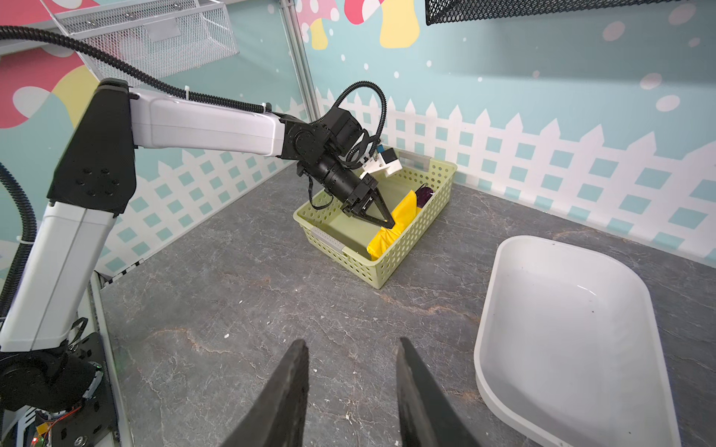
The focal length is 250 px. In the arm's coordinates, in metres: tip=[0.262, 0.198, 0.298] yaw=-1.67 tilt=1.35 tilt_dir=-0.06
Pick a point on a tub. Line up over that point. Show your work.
Tub: at (573, 349)
Going straight down, the gripper lands: below the image
Gap right in the image: about 0.256 m
Gap up in the image: about 0.106 m
Image right, in the arm's axes = (cos(yaw), sin(yaw)) = (cos(-1.67), sin(-1.67)) = (-0.099, -0.995)
Image up, in the arm's axes = (-sin(yaw), cos(yaw)) = (0.995, -0.099)
Move = gap right * image right + gap up * image up = 0.256 * (-0.099, -0.995) + 0.106 * (0.995, -0.099) = (0.080, -0.265) m
Goal = tip + move = (0.262, 0.198) + (0.080, -0.265) = (0.342, -0.067) m
Length of the move = sqrt(0.080^2 + (-0.265)^2) = 0.277 m
Lined up before moving (within 0.02 m)? 0.277 >= 0.02, so no
